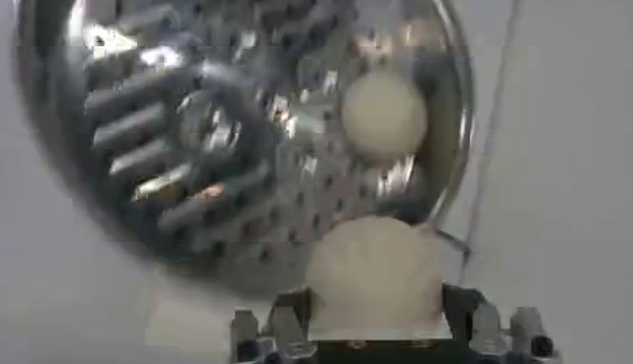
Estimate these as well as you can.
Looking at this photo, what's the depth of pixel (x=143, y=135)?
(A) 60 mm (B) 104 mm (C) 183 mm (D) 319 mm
(D)
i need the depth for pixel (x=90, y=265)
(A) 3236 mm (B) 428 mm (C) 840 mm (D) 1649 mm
(B)
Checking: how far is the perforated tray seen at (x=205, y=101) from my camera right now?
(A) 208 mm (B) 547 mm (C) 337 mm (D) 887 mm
(C)
